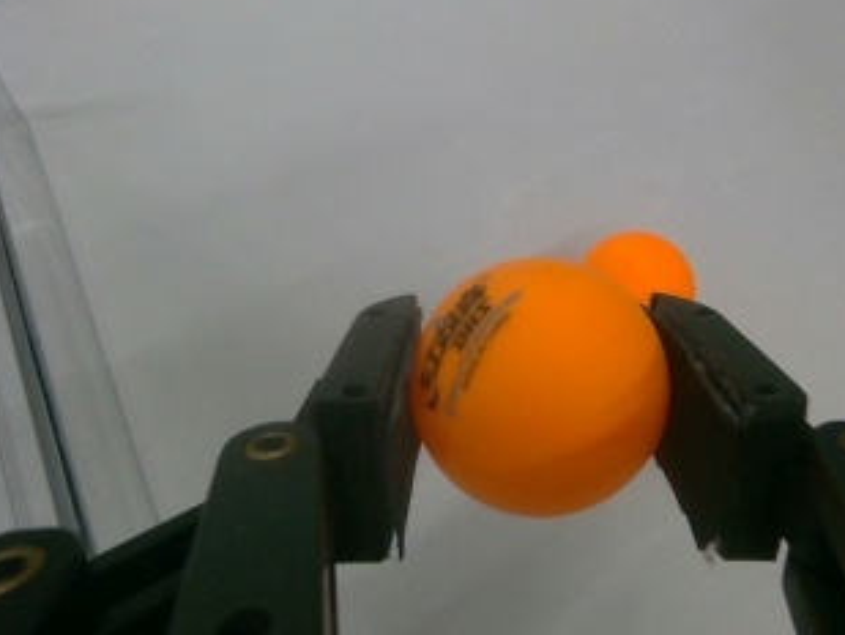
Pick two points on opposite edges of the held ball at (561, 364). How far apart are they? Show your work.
Physical size ≈ 3.7 cm
Edges: (449, 477), (631, 295)
Apparent size = √((631 - 449)² + (477 - 295)²) = 257 px
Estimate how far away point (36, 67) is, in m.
0.216
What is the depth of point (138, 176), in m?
0.205
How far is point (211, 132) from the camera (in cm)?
22.0
